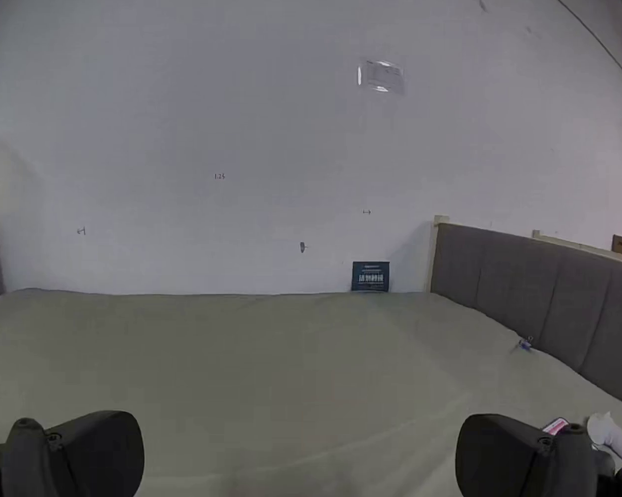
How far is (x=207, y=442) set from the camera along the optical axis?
334mm

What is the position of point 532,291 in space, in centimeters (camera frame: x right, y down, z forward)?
(62.1, 10.4, 62.7)

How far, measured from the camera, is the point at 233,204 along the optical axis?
3.546 feet

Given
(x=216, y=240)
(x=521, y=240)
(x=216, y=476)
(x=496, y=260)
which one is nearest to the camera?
(x=216, y=476)

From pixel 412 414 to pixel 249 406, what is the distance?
0.289 metres

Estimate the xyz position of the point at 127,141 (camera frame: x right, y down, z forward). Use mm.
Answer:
(-749, -463, 955)

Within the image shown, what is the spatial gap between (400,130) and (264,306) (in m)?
0.949

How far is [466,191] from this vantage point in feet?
4.183

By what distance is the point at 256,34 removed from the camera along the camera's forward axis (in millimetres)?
990

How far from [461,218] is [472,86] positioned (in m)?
0.739

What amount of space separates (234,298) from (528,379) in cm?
95.2

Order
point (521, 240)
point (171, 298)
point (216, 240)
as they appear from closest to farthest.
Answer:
point (521, 240) → point (171, 298) → point (216, 240)

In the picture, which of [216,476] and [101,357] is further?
[101,357]

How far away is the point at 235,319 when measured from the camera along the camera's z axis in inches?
31.91

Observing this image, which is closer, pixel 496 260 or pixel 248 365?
pixel 248 365

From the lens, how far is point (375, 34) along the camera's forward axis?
1.080 metres

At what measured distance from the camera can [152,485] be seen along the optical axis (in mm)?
234

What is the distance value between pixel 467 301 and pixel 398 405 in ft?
2.073

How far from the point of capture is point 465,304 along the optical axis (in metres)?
0.926

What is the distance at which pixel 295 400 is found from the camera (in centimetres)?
45.7

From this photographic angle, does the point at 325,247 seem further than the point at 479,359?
Yes

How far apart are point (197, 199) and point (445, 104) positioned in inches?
48.67

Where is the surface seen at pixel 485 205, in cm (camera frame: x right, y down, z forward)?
(92.3, -24.9, 131.0)
